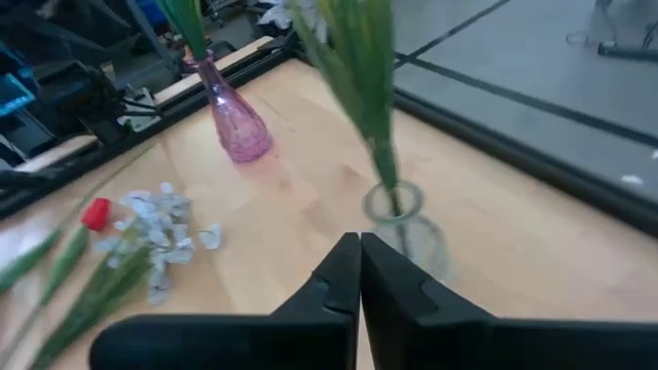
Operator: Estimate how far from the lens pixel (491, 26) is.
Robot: 2299 millimetres
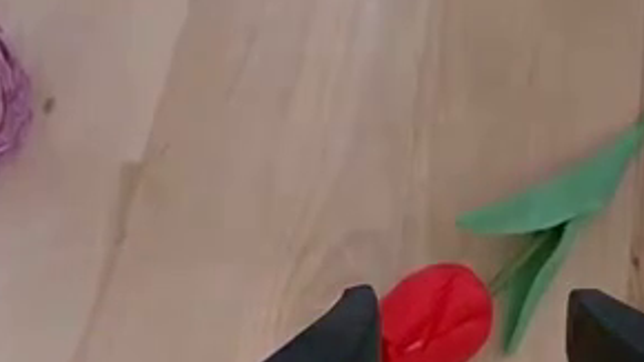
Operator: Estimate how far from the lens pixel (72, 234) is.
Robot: 261 millimetres
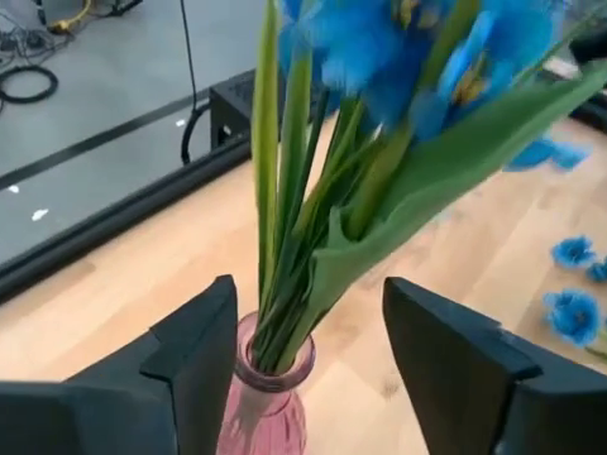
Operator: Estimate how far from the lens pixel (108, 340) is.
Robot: 292 millimetres
